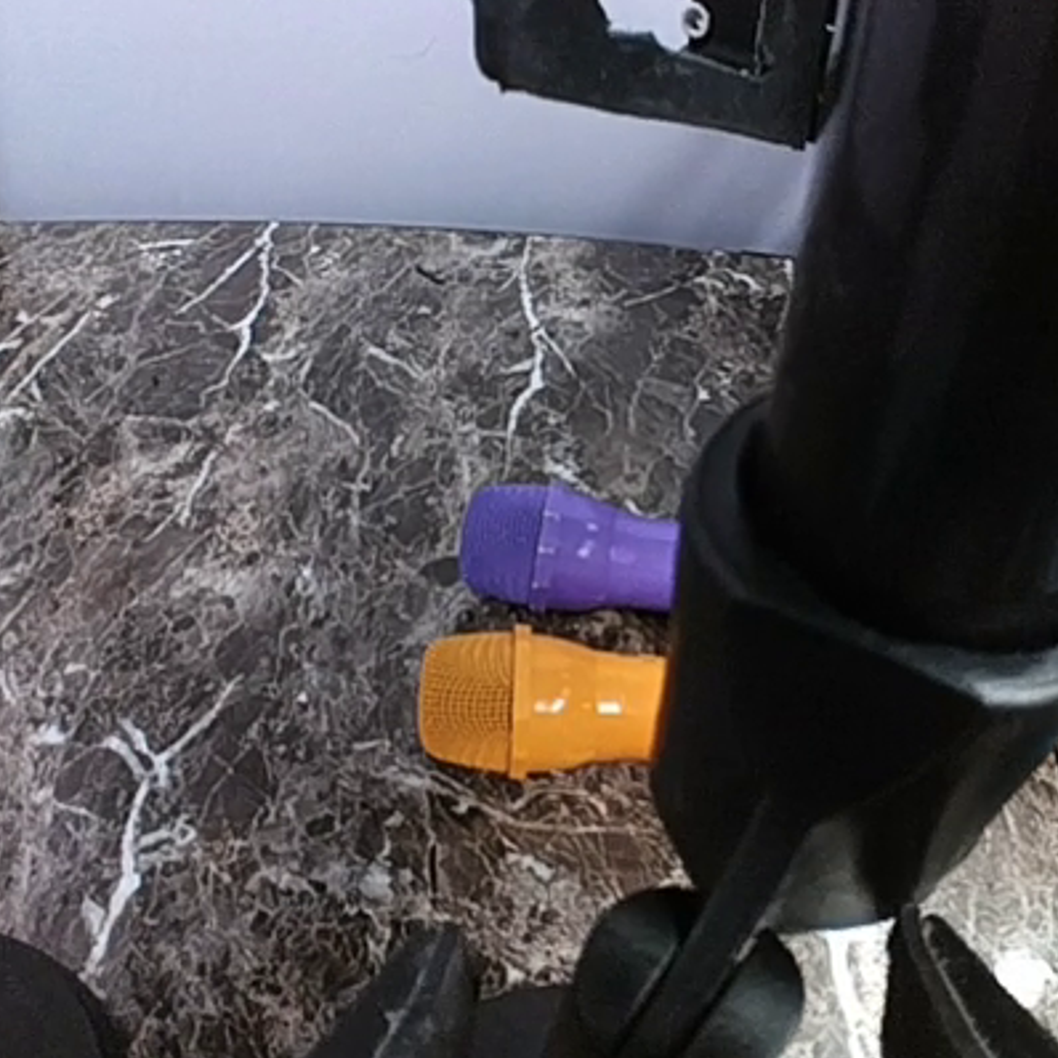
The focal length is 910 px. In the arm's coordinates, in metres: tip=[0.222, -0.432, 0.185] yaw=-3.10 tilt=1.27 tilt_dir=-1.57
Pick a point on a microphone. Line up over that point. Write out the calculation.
Microphone: at (517, 705)
Where the gripper would land: (680, 968)
Error right in the picture ≈ -0.032 m
Error up in the picture ≈ 0.122 m
Picture right, in the arm's axes = (cos(yaw), sin(yaw)) = (cos(-3.10), sin(-3.10)) = (-0.999, -0.042)
Picture up, in the arm's axes = (-sin(yaw), cos(yaw)) = (0.042, -0.999)
Move = error right × picture right + error up × picture up = -0.032 × (-0.999, -0.042) + 0.122 × (0.042, -0.999) = (0.037, -0.121) m
Target = tip + move = (0.222, -0.432) + (0.037, -0.121) = (0.259, -0.553) m
Distance to move = √(0.037² + (-0.121)²) = 0.127 m
Lined up before moving (within 0.02 m)? 0.127 ≥ 0.02, so no
